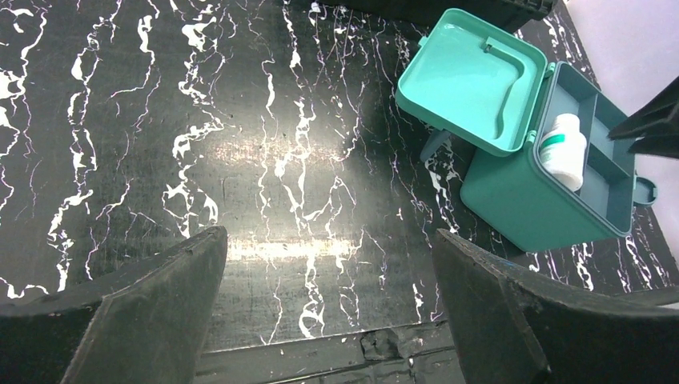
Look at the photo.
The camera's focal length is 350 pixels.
After mirroring the image left-to-right, is the lid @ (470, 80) on the left or right side?
A) left
B) right
A
To drag the lid toward the middle of the image, which side of it do you hold, right or left?
A) right
B) left
B
